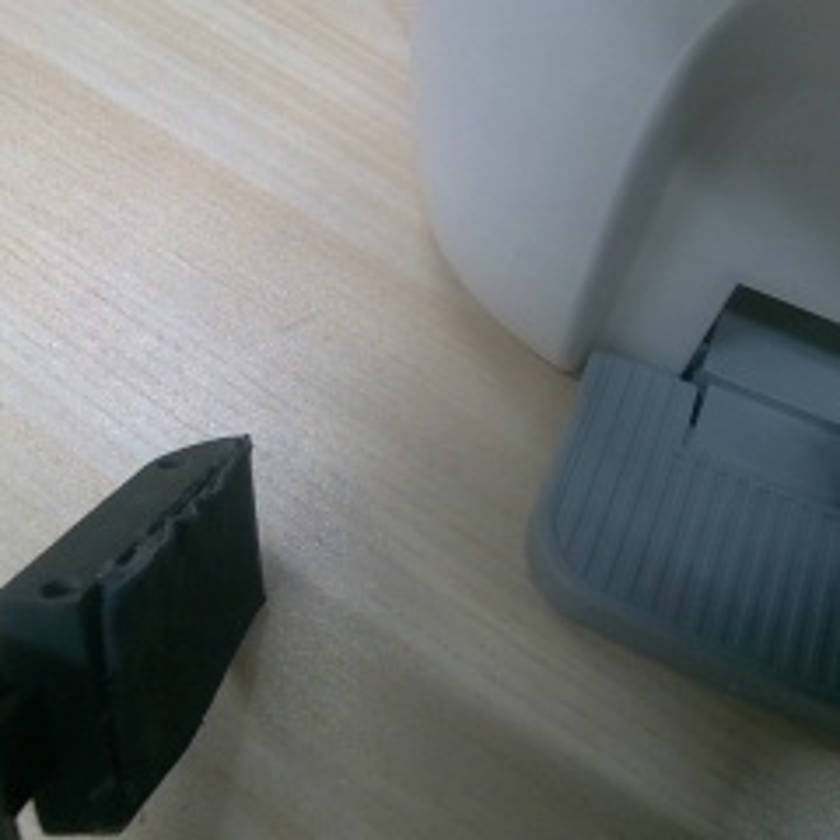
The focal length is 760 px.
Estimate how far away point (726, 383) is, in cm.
10.0
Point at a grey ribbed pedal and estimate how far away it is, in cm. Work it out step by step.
Location: (694, 547)
Edge pixels: (728, 688), (831, 432)
Apparent span = √((831 - 728)² + (688 - 432)²) = 276 px
Physical span ≈ 3.6 cm
Distance from the camera = focal length × physical span / apparent span = 760 × 3.6 / 276 = 9.9 cm
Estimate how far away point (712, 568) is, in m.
0.100
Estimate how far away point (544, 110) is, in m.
0.085
